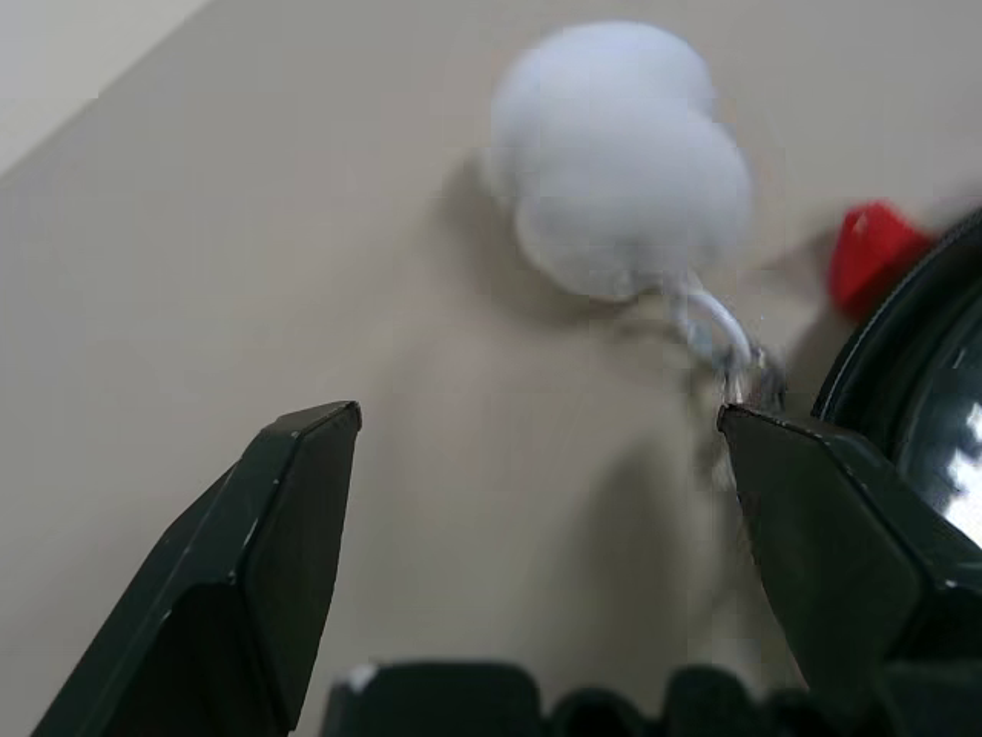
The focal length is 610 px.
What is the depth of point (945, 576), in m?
0.057
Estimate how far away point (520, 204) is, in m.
0.132
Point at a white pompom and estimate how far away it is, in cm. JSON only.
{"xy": [623, 154], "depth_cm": 11.6}
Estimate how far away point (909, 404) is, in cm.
10.7
